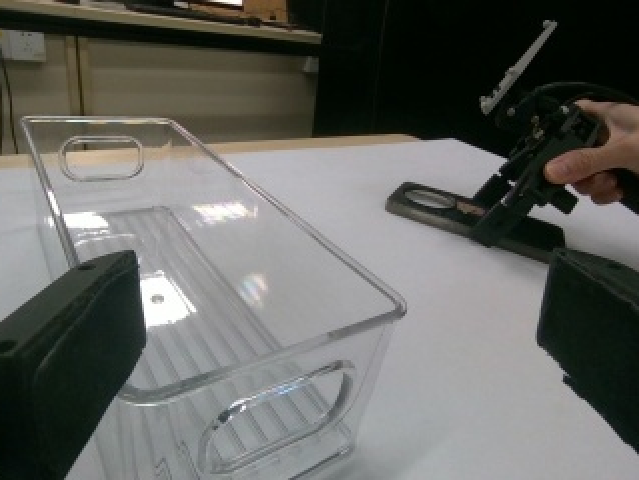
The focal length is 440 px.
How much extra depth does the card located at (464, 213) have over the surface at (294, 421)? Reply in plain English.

The card located at (464, 213) is farther by 236 millimetres.

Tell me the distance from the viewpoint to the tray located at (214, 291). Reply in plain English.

The tray located at (214, 291) sits about 265 millimetres away.

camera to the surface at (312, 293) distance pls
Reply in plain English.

Estimated at 200 millimetres.

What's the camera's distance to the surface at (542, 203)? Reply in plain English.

Approximately 353 millimetres.

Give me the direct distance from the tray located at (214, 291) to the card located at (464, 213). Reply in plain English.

About 266 millimetres.

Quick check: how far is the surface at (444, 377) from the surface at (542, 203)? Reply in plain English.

Somewhere around 192 millimetres.

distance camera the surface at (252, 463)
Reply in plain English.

Estimated at 152 millimetres.

